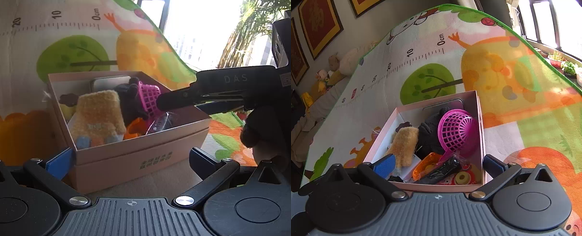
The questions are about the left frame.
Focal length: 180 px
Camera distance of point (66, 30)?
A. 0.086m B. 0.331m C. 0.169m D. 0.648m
B
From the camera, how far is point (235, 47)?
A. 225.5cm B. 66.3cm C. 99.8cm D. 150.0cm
D
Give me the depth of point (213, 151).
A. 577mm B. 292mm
B
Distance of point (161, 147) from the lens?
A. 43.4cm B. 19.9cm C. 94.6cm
B
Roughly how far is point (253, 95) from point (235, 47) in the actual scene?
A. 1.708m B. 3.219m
A
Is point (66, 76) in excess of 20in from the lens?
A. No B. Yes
A
